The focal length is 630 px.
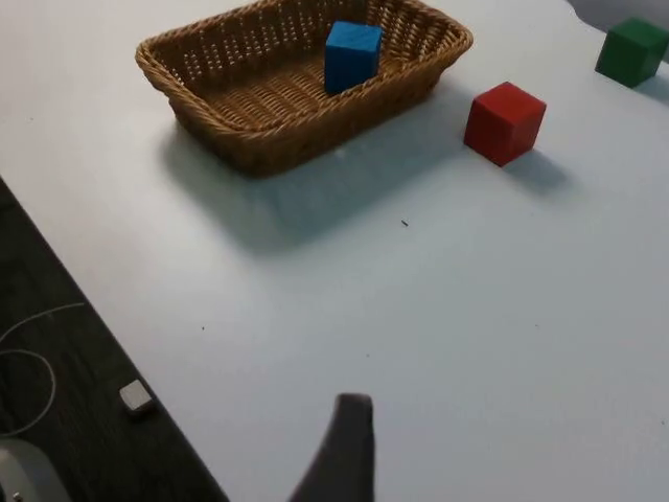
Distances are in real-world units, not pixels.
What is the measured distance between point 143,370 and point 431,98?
0.42m

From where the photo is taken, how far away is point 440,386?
44.0 centimetres

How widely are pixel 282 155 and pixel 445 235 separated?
16.1cm

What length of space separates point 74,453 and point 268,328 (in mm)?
948

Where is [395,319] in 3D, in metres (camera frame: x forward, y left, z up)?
(0.478, -0.047, -0.038)

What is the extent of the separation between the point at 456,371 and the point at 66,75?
0.52 m

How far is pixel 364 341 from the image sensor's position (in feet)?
1.52

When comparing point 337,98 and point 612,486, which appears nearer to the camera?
point 612,486

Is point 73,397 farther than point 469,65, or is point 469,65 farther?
point 73,397

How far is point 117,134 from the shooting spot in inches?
24.47

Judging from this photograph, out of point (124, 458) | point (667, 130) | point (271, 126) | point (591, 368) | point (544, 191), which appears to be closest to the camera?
point (591, 368)

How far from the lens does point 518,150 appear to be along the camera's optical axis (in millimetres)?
607

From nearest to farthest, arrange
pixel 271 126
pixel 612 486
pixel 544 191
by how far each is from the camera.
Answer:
1. pixel 612 486
2. pixel 271 126
3. pixel 544 191

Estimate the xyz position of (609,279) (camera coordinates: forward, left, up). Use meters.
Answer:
(0.513, -0.221, -0.008)

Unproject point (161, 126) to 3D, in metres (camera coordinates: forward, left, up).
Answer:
(0.632, 0.170, 0.142)

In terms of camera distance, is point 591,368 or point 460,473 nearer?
point 460,473

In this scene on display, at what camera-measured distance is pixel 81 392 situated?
4.366 feet

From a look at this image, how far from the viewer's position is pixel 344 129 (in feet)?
1.98

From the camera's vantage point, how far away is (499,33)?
77.7cm

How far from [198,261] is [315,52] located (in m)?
0.33

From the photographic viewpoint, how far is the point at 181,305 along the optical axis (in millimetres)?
482

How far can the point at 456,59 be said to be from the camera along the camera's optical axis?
24.80 inches

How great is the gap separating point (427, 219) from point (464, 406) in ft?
0.60
